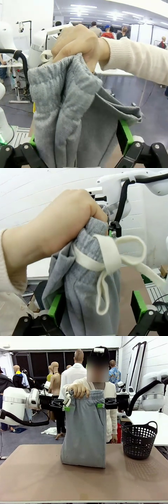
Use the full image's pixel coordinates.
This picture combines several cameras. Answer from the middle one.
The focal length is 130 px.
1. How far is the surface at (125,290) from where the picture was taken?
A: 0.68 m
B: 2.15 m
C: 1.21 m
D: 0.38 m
A
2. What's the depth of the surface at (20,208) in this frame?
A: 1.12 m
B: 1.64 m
B
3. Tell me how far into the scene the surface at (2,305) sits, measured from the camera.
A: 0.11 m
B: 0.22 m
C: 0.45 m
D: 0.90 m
C
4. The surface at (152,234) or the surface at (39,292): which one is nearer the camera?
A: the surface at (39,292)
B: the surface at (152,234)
A
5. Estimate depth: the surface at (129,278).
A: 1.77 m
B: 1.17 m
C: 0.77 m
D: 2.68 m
C
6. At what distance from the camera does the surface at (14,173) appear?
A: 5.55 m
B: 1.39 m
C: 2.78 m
B
